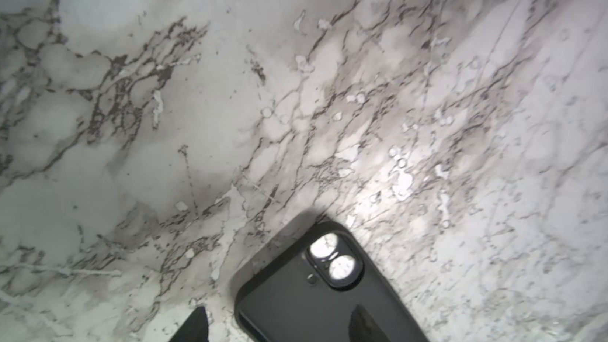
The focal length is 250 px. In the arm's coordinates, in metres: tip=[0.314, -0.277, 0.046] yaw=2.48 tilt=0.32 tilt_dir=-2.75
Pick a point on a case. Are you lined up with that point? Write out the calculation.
Case: pixel (316, 328)
Where the gripper would land: (262, 267)
Gap right in the image ≈ 0.031 m
Gap up in the image ≈ -0.041 m
Image right, in the arm's axes = (cos(yaw), sin(yaw)) = (cos(2.48), sin(2.48)) = (-0.789, 0.614)
Image up, in the arm's axes = (-sin(yaw), cos(yaw)) = (-0.614, -0.789)
Move = gap right * image right + gap up * image up = 0.031 * (-0.789, 0.614) + (-0.041) * (-0.614, -0.789) = (0.001, 0.051) m
Target = tip + move = (0.314, -0.277) + (0.001, 0.051) = (0.315, -0.226) m
Length of the move = sqrt(0.001^2 + 0.051^2) = 0.051 m
Lined up (within 0.02 m)? 0.051 >= 0.02, so no
